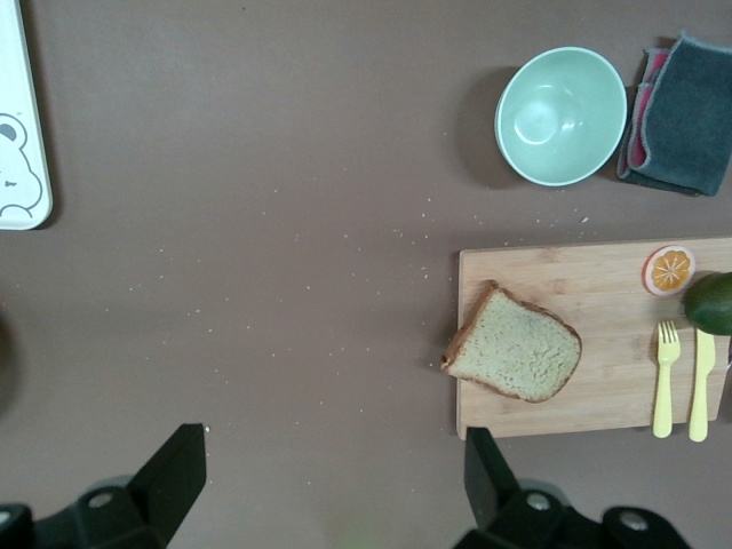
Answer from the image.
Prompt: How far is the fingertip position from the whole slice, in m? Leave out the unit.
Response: 0.369

